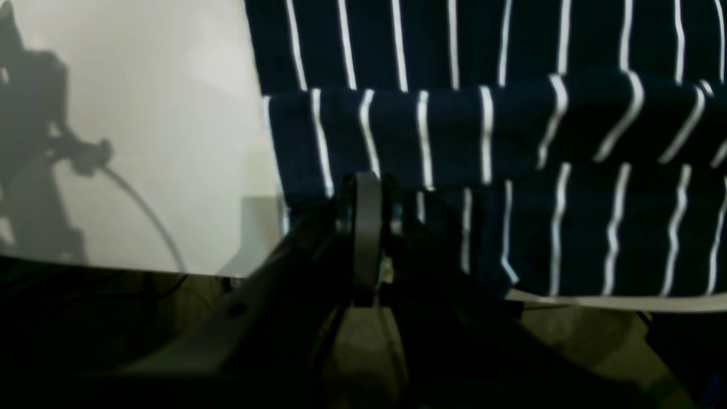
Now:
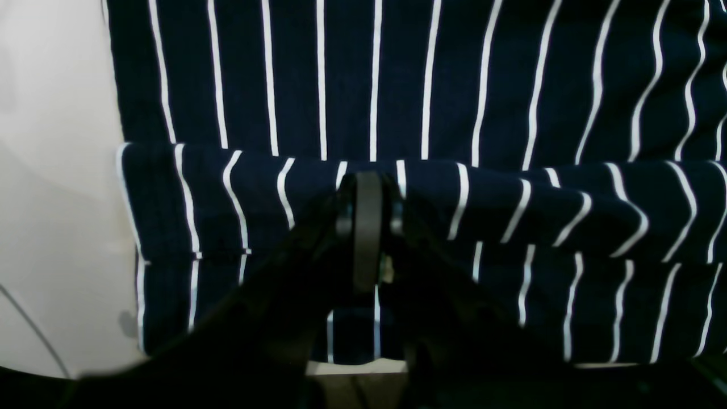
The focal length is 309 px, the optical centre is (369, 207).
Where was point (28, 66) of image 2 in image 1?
out of view
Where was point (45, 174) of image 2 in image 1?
[169, 63]
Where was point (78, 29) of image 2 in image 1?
out of view
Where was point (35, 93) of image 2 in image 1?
out of view
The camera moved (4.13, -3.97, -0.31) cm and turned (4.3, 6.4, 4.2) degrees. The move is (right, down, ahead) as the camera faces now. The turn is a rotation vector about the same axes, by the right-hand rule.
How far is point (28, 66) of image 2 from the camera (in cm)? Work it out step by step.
In image 1: out of view, so can't triangulate
Estimated depth ≈ 15.1 cm
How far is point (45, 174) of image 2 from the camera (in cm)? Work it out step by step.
In image 1: (169, 63)
Lens distortion: too large to triangulate
Estimated depth ≈ 16.3 cm
